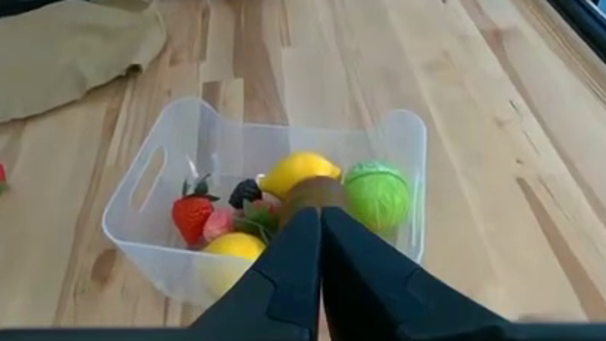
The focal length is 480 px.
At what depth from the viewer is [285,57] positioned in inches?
21.47

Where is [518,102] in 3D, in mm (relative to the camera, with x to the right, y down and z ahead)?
(203, -65, 468)

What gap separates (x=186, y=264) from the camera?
0.297 meters

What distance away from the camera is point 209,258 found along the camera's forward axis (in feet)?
0.933

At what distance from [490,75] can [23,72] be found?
52.5cm

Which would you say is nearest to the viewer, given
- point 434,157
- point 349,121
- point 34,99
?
point 434,157

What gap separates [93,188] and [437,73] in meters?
0.355

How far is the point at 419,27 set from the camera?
0.566 meters

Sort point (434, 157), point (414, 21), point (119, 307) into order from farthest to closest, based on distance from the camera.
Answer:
1. point (414, 21)
2. point (434, 157)
3. point (119, 307)

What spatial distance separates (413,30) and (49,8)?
49.5cm

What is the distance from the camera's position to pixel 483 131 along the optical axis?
0.445 m

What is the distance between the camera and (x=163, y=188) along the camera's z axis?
37.2cm

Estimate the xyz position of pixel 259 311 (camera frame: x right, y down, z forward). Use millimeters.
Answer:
(-6, 18, 62)

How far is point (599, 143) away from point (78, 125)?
0.489 metres

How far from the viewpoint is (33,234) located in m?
0.395

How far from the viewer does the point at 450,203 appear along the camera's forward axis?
39.2 cm

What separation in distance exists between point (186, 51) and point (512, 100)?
1.178 ft

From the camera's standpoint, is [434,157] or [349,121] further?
[349,121]

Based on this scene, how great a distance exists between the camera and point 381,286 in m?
0.070

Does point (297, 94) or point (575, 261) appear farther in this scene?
point (297, 94)

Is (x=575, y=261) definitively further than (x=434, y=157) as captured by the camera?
No

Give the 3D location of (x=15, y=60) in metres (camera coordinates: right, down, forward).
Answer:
(-0.354, -0.136, 0.569)

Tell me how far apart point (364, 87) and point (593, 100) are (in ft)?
0.695
